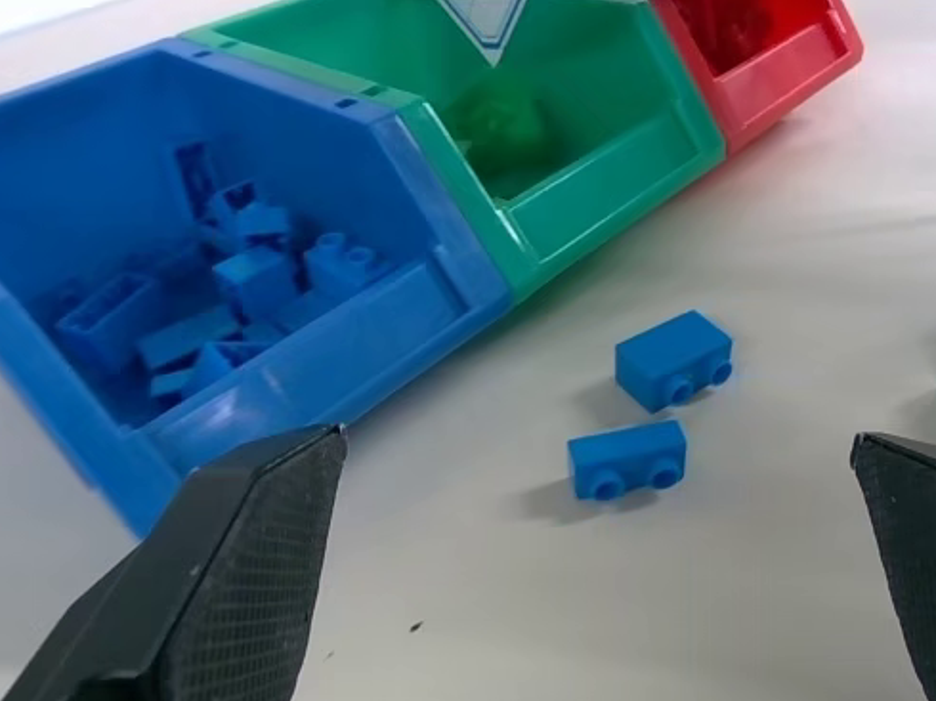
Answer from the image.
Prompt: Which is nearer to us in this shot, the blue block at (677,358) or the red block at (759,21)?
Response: The blue block

